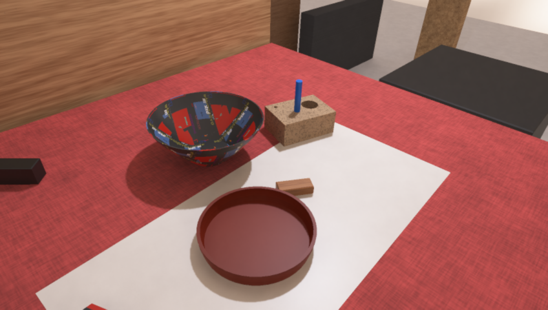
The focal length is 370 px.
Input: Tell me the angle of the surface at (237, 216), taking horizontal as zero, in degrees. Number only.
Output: 0
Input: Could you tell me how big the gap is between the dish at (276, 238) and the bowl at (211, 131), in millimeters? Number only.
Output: 54
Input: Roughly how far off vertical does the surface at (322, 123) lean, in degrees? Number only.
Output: 0
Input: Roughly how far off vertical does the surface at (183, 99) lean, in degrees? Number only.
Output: 29
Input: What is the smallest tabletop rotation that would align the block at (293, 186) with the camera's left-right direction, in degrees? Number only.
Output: 12
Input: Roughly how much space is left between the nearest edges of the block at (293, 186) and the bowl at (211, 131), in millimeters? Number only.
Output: 71
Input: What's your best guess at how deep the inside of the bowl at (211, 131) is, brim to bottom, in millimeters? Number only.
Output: 65
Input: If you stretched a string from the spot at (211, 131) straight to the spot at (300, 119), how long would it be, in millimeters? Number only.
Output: 155
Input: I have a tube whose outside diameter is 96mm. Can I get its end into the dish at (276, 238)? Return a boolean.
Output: true
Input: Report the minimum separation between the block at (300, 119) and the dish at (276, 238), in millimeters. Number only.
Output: 135
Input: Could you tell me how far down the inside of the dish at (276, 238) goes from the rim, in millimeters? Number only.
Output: 20
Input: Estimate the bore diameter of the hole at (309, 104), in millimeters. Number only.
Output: 31
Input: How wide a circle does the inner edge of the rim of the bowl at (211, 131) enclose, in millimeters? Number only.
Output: 175
